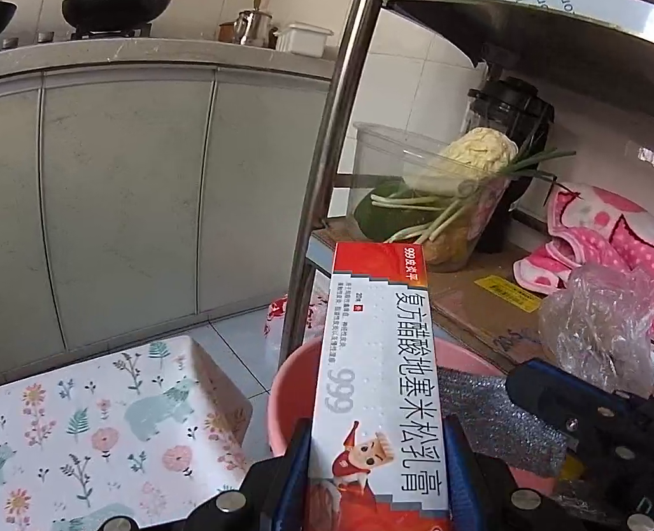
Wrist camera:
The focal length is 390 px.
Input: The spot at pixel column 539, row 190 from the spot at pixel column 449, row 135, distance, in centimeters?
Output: 24.8 cm.
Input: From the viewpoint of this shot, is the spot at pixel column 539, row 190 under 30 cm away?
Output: No.
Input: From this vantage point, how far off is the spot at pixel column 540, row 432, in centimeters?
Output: 14.1 cm.
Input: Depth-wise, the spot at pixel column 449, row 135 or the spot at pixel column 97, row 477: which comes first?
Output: The spot at pixel column 97, row 477.
